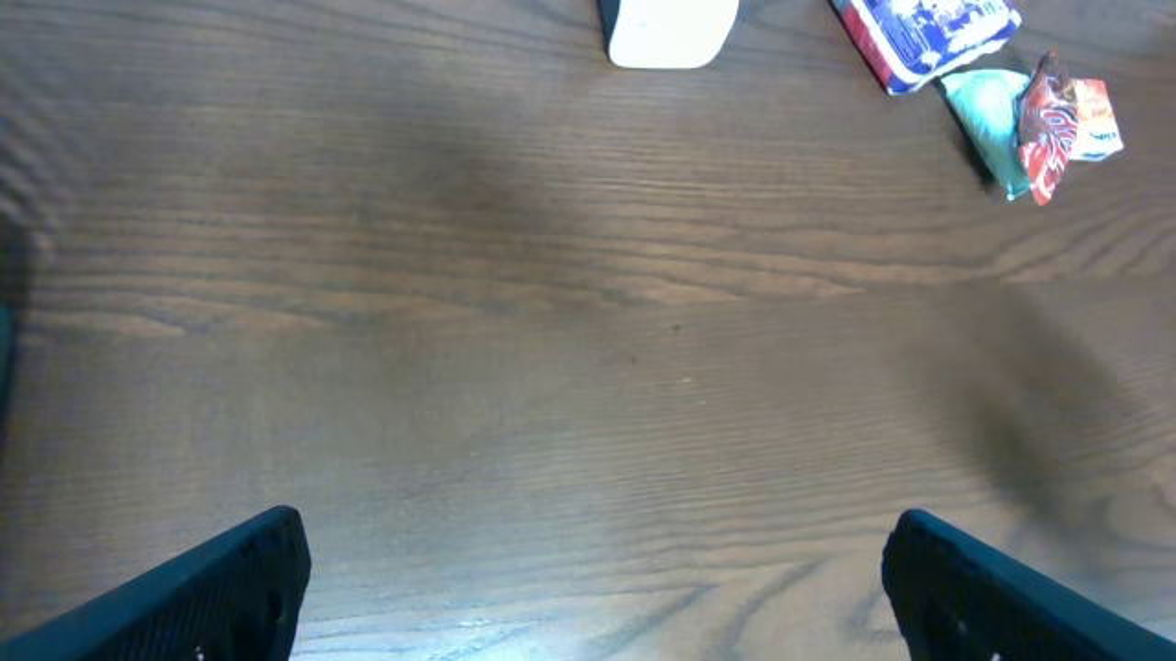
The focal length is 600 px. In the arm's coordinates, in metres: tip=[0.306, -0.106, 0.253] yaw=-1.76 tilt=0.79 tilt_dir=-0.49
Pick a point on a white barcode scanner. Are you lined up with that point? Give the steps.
White barcode scanner: at (664, 33)
Where the gripper would land if it went straight down: (457, 519)
Offset right in the image ≈ 0.115 m
Offset up in the image ≈ 0.330 m
Image right, in the arm's axes = (cos(yaw), sin(yaw)) = (cos(-1.76), sin(-1.76)) = (-0.188, -0.982)
Image up, in the arm's axes = (-sin(yaw), cos(yaw)) = (0.982, -0.188)
Move = offset right · image right + offset up · image up = 0.115 · (-0.188, -0.982) + 0.330 · (0.982, -0.188) = (0.302, -0.175) m
New position = tip + move = (0.306, -0.106) + (0.302, -0.175) = (0.608, -0.281) m
Length of the move = √(0.302² + (-0.175)²) = 0.349 m
Lined up (within 0.02 m)? 0.349 ≥ 0.02, so no
